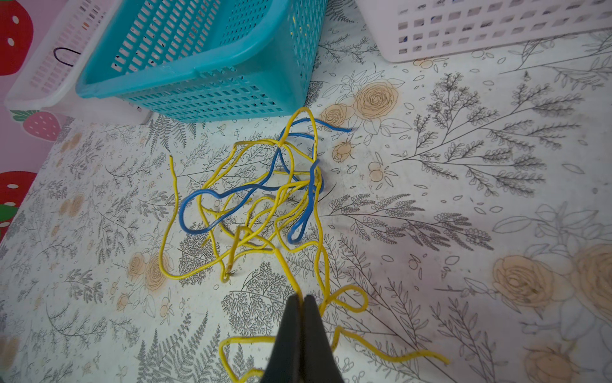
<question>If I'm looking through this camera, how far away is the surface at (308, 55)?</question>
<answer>21.1 centimetres</answer>
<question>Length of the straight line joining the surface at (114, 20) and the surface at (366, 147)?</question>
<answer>32.2 centimetres</answer>
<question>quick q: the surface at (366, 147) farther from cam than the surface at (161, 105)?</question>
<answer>no</answer>
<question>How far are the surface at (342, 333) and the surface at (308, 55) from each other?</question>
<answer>22.6 centimetres</answer>
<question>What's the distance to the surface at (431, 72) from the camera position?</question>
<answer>18.7 centimetres</answer>
